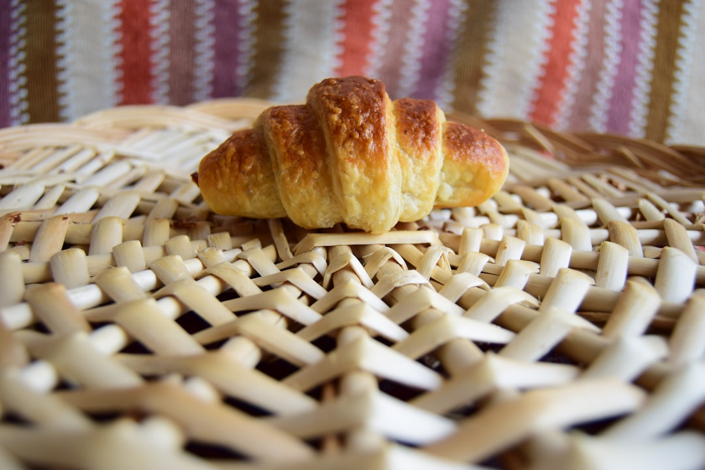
camera to the croissant at [350, 161] distance pls
Answer in centimetres. 19.2 centimeters.
camera to pixel [409, 146] distance pls
Answer in centimetres. 20.1 centimeters.
camera to pixel [671, 403] distance pls
Answer in centimetres. 13.3 centimeters.
camera to pixel [158, 402] distance pls
Answer in centimetres. 12.6 centimeters.
camera to pixel [267, 150] distance pls
Answer in centimetres. 20.9 centimeters.
